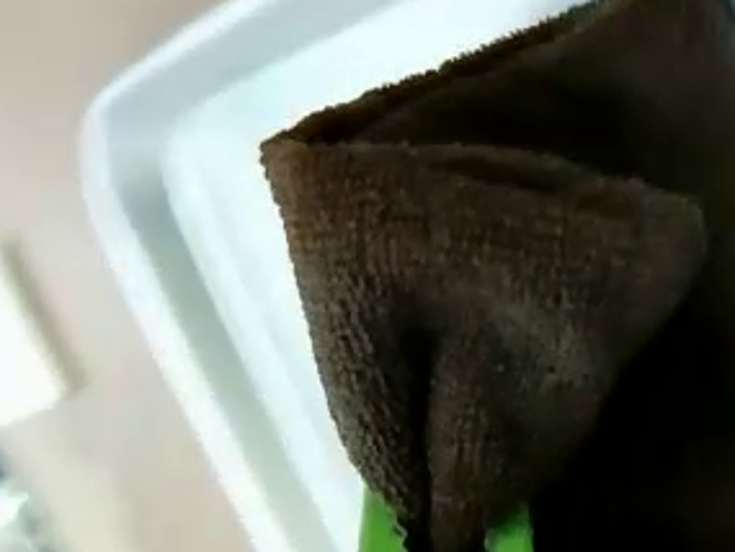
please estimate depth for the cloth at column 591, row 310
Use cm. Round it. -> ~12 cm.
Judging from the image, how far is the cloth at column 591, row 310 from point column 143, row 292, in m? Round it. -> ~0.25 m.
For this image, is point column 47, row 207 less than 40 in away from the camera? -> Yes.
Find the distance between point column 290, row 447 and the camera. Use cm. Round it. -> ~35 cm.
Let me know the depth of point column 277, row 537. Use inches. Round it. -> ~14 in.
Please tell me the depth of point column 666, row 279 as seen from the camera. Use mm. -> ~120 mm.
